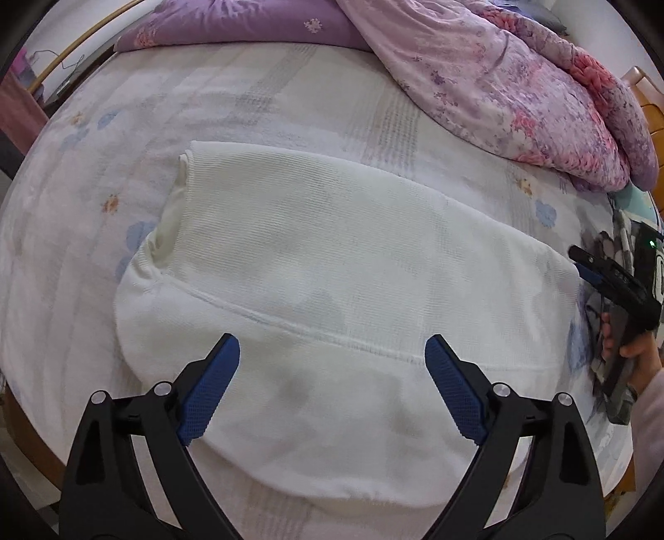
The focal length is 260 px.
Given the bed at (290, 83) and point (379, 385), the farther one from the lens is the bed at (290, 83).
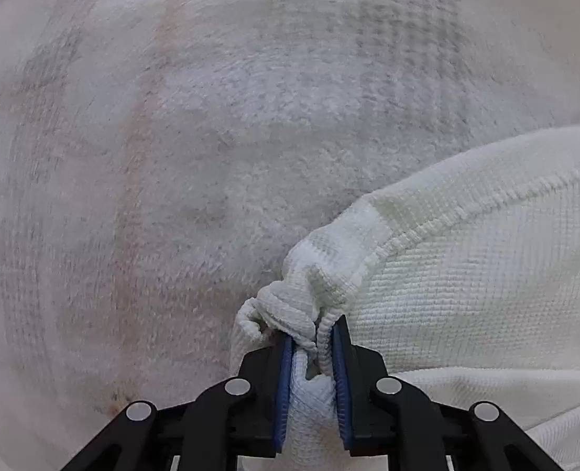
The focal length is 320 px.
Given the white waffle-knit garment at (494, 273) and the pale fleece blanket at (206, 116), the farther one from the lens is the pale fleece blanket.
